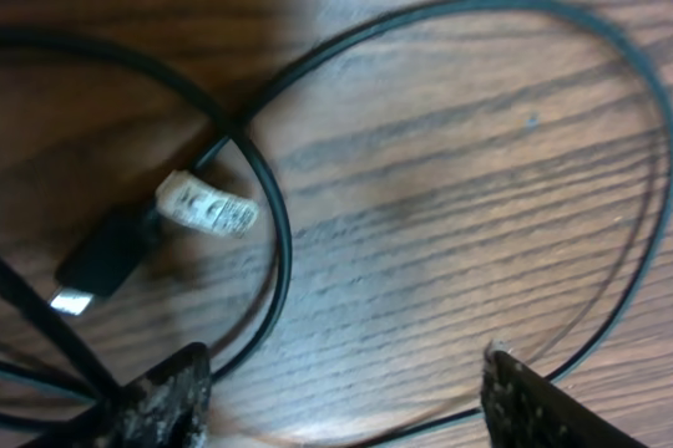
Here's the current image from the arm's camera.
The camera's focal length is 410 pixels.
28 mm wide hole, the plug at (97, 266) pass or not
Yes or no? yes
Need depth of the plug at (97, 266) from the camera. 0.092 m
